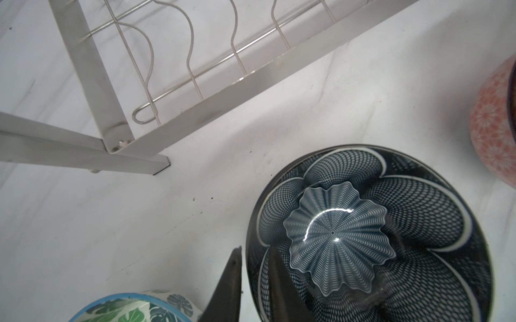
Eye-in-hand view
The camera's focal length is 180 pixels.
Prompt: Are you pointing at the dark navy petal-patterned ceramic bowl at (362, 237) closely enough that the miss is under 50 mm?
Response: No

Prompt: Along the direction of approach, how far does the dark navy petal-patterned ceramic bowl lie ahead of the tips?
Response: 28 mm

